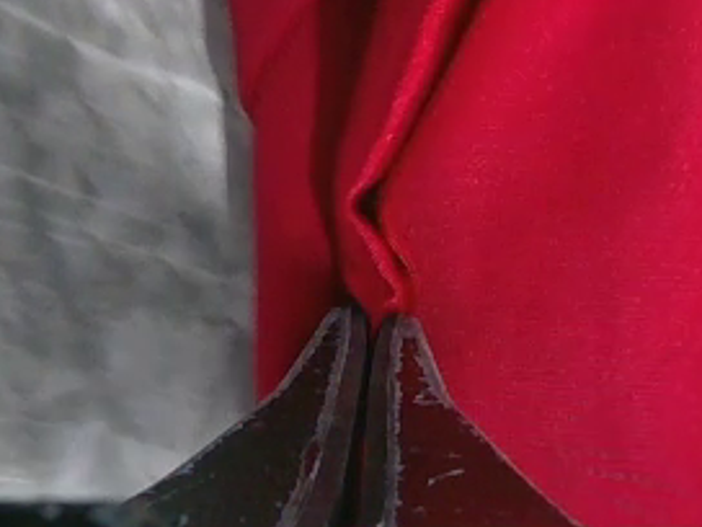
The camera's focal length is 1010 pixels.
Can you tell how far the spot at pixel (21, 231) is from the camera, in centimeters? 13.9cm
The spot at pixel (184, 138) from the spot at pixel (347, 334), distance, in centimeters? 3.6cm
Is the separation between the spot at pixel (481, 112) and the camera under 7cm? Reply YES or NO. NO
